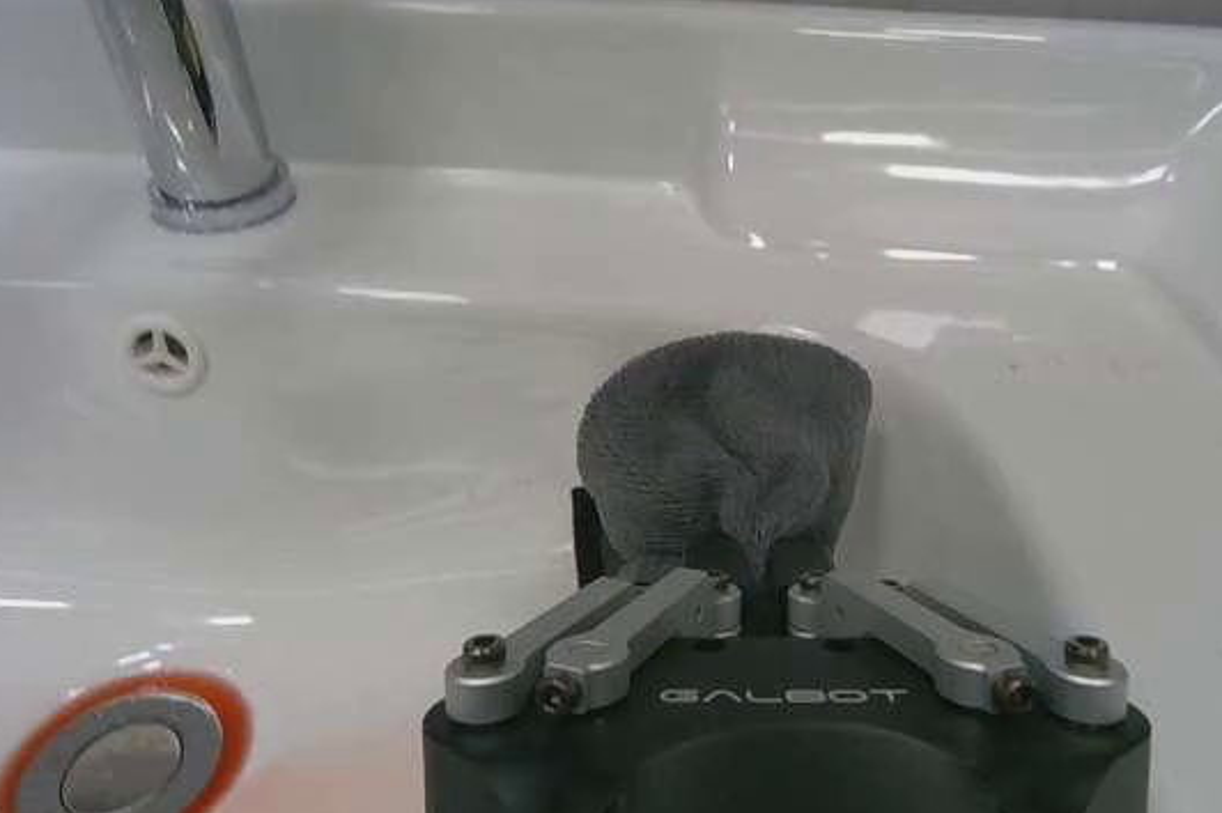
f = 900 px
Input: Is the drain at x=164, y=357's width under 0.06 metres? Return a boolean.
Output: true
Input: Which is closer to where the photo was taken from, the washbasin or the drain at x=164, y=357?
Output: the drain
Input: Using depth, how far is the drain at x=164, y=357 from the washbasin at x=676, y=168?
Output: ~0.199 metres
